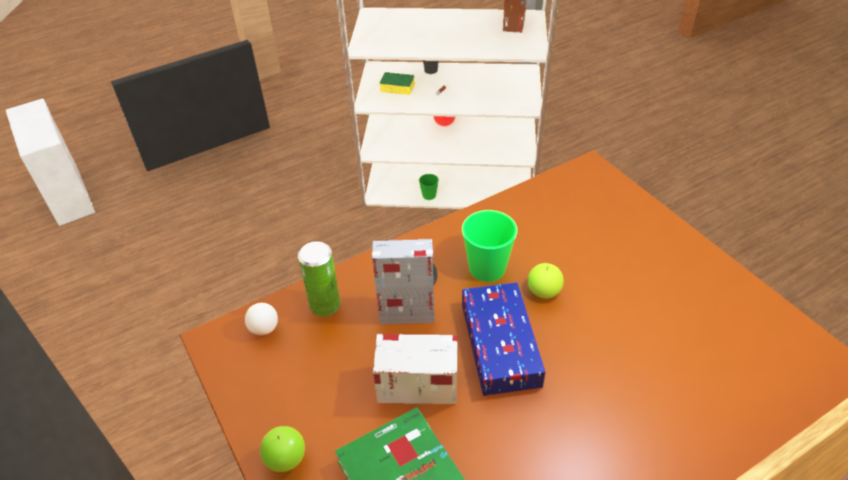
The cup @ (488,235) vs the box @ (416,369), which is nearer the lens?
The box

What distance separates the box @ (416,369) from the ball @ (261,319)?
Approximately 28 centimeters

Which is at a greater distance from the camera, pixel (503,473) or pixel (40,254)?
Pixel (40,254)

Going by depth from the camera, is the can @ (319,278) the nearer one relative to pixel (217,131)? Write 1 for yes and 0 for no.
1

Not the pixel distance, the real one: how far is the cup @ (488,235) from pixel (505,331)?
Approximately 21 centimeters

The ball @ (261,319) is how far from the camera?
Approximately 112 centimeters

